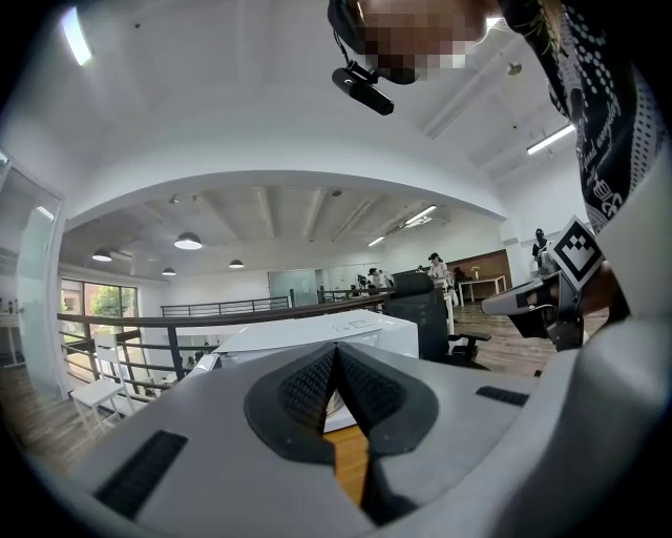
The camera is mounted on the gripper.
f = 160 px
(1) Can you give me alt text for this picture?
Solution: A fisheye view past a gripper's dark jaws into a bright, white-walled room with railings, a black office chair and people in the background.
(2) So how much further back is point (406, 191) than the point near (305, 334), then? Give it in cm.
Solution: 135
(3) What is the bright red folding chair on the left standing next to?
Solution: The chair is white, and it's by the railing.
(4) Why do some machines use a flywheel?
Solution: A flywheel stores rotational energy, which helps keep the machine's speed steady.
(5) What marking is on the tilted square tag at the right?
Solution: It has a black-and-white blocky pattern, like a printed fiducial marker.
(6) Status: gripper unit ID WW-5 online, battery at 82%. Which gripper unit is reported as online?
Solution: WW-5
(7) Determine whether point (246, 349) or point (423, 154) is closer to the camera.
Solution: point (246, 349)
